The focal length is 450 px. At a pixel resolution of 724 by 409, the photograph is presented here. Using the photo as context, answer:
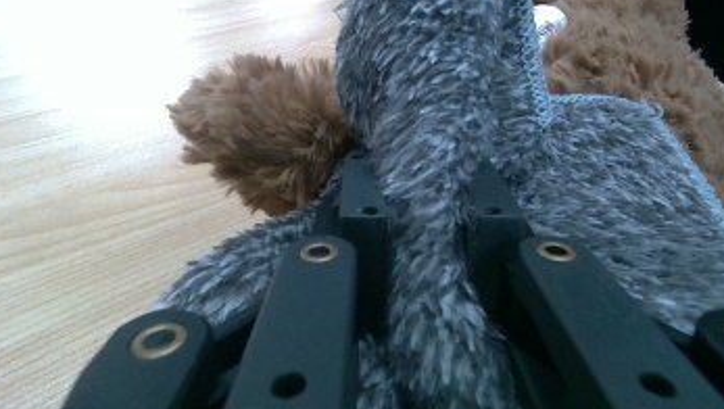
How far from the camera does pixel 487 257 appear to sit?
0.268 ft

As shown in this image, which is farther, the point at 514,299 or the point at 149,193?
the point at 149,193

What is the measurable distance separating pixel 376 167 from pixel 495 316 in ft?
0.126

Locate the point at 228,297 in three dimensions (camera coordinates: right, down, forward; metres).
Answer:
(-0.025, 0.017, 0.087)

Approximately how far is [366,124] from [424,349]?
55mm

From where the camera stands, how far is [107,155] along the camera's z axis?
0.749ft

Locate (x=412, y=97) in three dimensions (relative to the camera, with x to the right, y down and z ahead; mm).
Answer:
(11, -23, 96)

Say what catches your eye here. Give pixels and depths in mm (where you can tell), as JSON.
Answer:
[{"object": "garment", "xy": [432, 151], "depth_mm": 91}, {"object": "bear", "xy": [259, 130]}]

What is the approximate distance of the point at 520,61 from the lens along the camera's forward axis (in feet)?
0.374

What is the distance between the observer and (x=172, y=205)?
0.709ft

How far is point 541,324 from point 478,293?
0.019m

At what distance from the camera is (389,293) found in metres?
0.084

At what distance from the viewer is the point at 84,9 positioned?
0.303m

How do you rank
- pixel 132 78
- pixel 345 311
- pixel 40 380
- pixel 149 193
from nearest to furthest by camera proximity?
pixel 345 311
pixel 40 380
pixel 149 193
pixel 132 78

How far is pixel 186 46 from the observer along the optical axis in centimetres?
29.7

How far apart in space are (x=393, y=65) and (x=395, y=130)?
0.048ft

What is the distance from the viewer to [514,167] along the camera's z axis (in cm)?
10.9

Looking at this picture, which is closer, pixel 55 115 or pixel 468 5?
pixel 468 5
